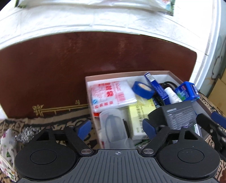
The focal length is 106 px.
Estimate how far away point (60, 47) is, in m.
0.207
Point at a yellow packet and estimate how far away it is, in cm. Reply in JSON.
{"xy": [139, 116], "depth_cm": 20.7}
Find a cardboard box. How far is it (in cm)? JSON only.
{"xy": [127, 74], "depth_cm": 30.2}
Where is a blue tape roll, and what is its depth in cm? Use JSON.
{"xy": [142, 90], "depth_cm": 23.5}
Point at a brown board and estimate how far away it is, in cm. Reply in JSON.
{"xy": [70, 67], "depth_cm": 24.8}
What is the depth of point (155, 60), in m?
0.323
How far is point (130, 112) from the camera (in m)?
0.215
